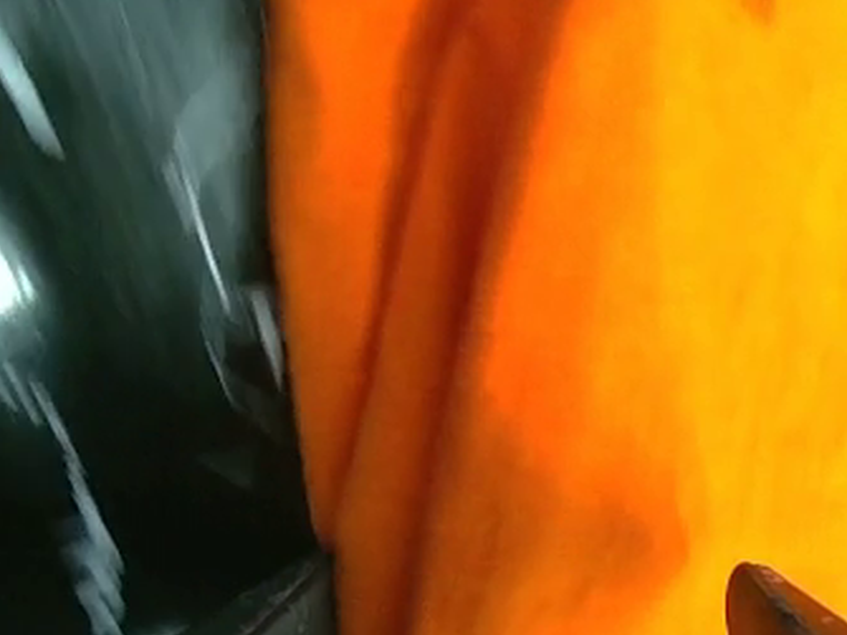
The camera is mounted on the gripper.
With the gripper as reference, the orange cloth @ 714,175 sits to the right.
